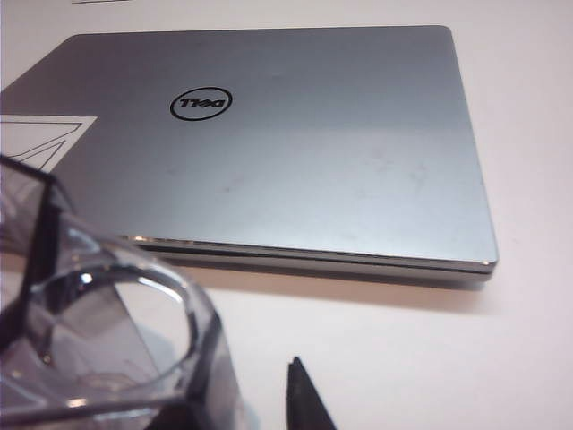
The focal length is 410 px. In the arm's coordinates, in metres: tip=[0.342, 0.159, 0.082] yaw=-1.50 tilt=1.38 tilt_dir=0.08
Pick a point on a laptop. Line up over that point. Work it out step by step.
Laptop: pixel (297, 150)
Spot straight below the gripper: below the image
Error right in the image: about 0.007 m
Error up in the image: about 0.140 m
Image right, in the arm's axes = (cos(yaw), sin(yaw)) = (cos(-1.50), sin(-1.50)) = (0.071, -0.997)
Image up, in the arm's axes = (-sin(yaw), cos(yaw)) = (0.997, 0.071)
Move = error right * image right + error up * image up = 0.007 * (0.071, -0.997) + 0.140 * (0.997, 0.071) = (0.140, 0.003) m
Target = tip + move = (0.342, 0.159) + (0.140, 0.003) = (0.482, 0.162) m
Distance to move = sqrt(0.140^2 + 0.003^2) = 0.140 m
Lined up before moving (within 0.02 m)? 0.140 >= 0.02, so no
